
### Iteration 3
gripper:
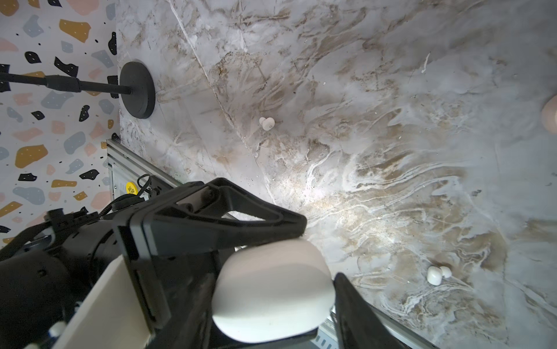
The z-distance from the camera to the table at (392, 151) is 24.6 centimetres.
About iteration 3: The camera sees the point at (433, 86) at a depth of 21.4 centimetres.
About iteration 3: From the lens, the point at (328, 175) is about 29.0 centimetres away.

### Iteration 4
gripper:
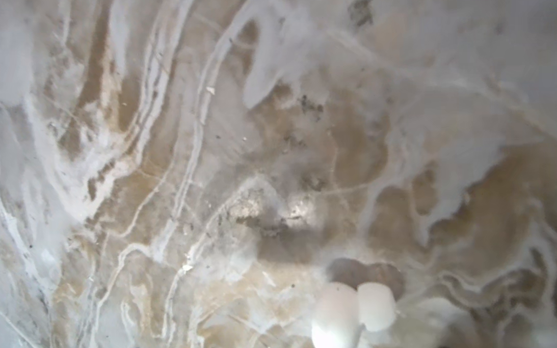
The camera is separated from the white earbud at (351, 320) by 10.0 centimetres.
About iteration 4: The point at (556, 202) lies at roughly 7.4 centimetres from the camera.

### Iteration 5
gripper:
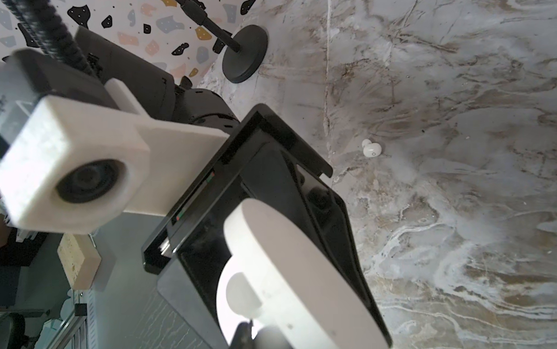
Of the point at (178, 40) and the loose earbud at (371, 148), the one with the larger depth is the point at (178, 40).
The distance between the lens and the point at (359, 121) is 39.7 centimetres.
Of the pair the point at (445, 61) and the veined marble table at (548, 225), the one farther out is the point at (445, 61).

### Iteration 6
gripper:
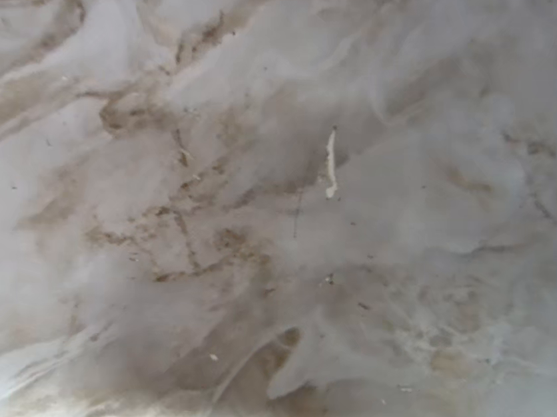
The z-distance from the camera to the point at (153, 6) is 13.6 centimetres.
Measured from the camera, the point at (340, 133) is 14.6 centimetres away.
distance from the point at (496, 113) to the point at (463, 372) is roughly 7.3 centimetres
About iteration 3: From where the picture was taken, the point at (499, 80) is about 19.0 centimetres away.
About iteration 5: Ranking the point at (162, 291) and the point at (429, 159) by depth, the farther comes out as the point at (429, 159).

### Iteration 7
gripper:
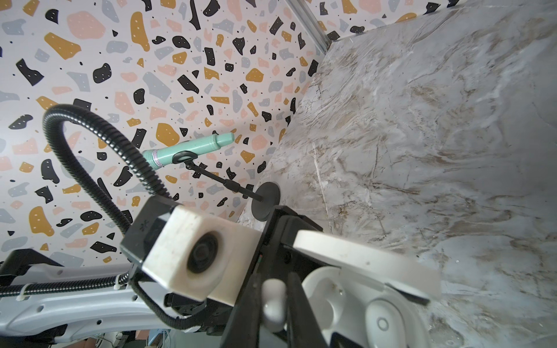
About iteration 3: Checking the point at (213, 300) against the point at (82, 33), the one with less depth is the point at (213, 300).
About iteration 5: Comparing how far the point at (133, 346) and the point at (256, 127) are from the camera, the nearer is the point at (256, 127).
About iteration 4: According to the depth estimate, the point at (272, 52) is 9.0 centimetres from the camera.
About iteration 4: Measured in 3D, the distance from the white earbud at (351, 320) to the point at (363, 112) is 5.7 centimetres.
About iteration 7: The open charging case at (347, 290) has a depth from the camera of 9.9 centimetres.
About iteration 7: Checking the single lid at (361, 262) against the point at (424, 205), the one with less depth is the single lid at (361, 262).
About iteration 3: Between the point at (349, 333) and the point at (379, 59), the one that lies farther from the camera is the point at (379, 59).
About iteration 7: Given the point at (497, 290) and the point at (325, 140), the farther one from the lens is the point at (325, 140).
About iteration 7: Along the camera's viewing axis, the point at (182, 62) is 53.8 centimetres out.
